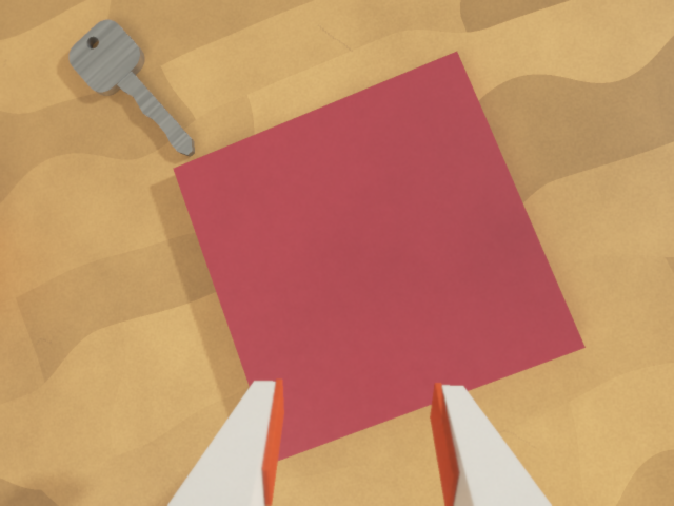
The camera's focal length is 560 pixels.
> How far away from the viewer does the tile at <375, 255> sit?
Around 6.1 inches.
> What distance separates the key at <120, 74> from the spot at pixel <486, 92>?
Around 4.3 inches.
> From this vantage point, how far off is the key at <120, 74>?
Around 6.7 inches.
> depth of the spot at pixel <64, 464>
Around 6.4 inches.
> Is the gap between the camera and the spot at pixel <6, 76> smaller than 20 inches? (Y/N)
Y.
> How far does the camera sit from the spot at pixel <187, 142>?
Around 6.5 inches.
